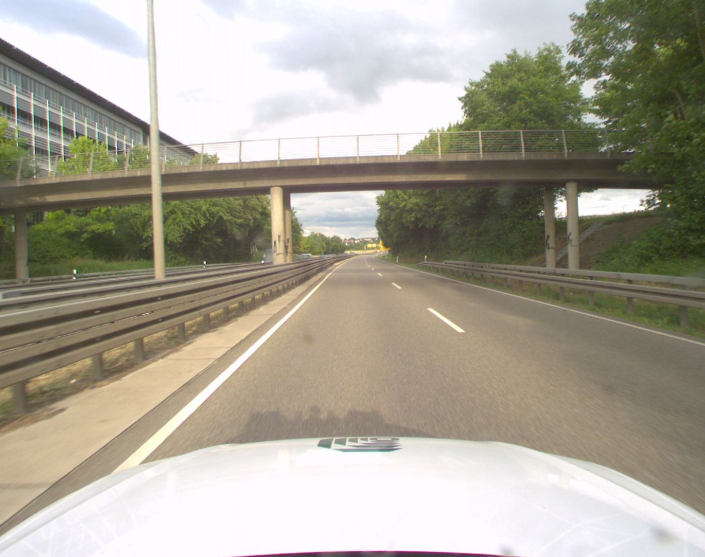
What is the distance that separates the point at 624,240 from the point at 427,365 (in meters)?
20.7

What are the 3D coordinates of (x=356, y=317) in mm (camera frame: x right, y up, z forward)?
(79, -884, 11812)

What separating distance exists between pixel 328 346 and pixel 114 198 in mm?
22737

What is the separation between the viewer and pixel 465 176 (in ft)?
75.2

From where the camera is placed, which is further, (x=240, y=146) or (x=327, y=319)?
(x=240, y=146)

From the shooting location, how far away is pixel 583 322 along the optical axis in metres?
10.4

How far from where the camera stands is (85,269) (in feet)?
116

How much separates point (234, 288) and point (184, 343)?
2.81 meters

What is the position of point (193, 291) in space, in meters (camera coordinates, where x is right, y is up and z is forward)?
(-2.87, -0.21, 9.01)

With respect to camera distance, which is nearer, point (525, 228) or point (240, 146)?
point (240, 146)

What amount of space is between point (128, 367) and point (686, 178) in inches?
688

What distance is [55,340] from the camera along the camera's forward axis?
506cm

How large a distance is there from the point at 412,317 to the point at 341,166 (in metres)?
12.3

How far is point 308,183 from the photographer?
23.6 meters

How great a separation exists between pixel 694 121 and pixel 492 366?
13.0 meters

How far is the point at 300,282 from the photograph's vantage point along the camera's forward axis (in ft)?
83.5

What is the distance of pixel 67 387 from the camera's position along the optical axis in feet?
19.4

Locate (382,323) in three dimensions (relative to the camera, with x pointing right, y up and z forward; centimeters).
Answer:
(62, -91, 1055)

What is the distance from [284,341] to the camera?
8782 millimetres

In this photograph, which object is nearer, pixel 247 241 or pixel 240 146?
pixel 240 146

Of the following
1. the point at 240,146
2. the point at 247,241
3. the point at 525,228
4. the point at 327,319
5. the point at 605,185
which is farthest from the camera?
the point at 247,241

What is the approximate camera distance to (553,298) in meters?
17.1

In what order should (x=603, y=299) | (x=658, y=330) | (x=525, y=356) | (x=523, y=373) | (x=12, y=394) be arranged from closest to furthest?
(x=12, y=394) → (x=523, y=373) → (x=525, y=356) → (x=658, y=330) → (x=603, y=299)
